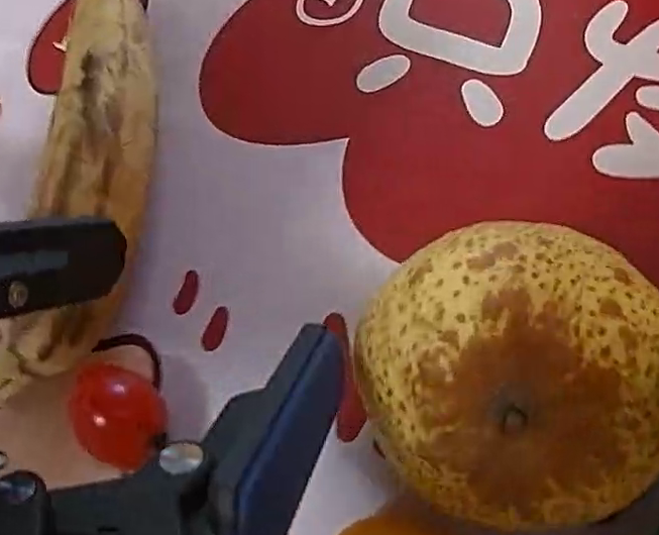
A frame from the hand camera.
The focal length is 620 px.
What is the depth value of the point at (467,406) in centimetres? The depth is 10.8 cm.
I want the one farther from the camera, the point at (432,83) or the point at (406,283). The point at (432,83), it's more distant.
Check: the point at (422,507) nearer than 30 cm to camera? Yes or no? Yes
